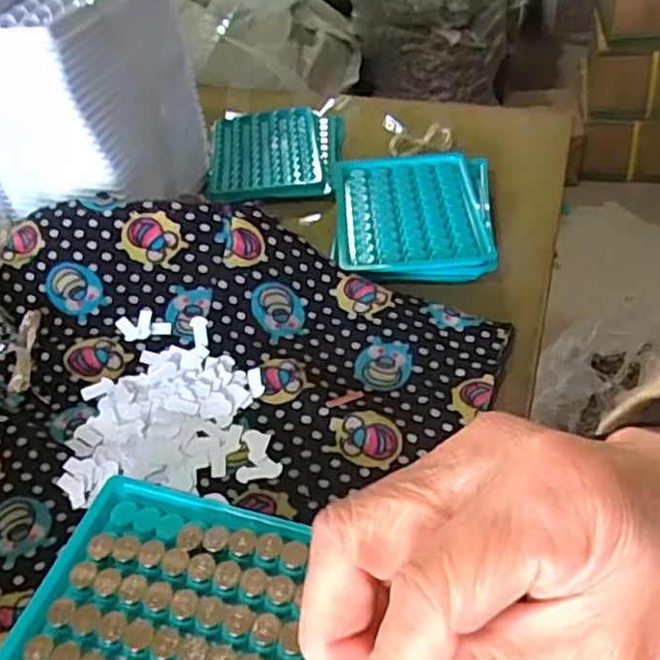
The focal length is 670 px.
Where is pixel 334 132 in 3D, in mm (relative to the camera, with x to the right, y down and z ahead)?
(4, -166, 563)

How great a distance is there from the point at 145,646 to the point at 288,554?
0.063 m

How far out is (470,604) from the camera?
0.481 feet

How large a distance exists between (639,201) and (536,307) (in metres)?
1.530

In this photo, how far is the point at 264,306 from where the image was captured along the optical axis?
383mm

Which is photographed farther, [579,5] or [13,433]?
[579,5]

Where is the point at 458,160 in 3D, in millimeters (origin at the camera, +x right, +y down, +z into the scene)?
(96, -126, 497)

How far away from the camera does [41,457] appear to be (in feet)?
1.102

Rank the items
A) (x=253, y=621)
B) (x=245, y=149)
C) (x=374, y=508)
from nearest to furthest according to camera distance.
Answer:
(x=374, y=508), (x=253, y=621), (x=245, y=149)

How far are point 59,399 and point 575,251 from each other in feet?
4.769

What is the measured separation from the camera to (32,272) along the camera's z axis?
38.7 cm

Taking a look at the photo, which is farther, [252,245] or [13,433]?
[252,245]

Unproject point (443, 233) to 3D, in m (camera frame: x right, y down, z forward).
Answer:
(0.074, -0.063, 0.436)

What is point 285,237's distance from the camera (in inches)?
15.71

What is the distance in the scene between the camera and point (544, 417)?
972 millimetres

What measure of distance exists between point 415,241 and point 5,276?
24.9 cm

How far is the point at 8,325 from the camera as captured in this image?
1.265 ft

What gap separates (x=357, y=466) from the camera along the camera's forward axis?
32.6 cm

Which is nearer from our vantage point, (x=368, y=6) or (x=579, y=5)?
(x=368, y=6)

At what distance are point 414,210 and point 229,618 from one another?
0.293 metres

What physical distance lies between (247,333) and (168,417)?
0.064 metres

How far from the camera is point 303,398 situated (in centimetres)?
35.0

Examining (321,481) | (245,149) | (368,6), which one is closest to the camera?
(321,481)
